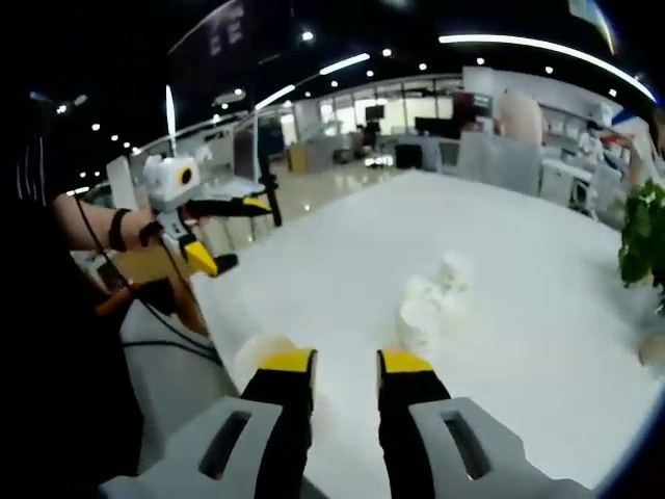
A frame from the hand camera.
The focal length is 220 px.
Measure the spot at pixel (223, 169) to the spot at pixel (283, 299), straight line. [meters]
Looks like 5.760 meters.
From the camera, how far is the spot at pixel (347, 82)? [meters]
It's 4.643 meters away.
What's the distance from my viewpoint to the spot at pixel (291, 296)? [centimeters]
The camera is 42.5 centimeters from the spot at pixel (291, 296).
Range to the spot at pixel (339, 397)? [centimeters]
Maybe 24.3 centimeters.
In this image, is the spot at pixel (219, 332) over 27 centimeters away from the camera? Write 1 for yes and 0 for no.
1
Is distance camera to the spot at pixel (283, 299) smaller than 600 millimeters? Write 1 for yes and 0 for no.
1
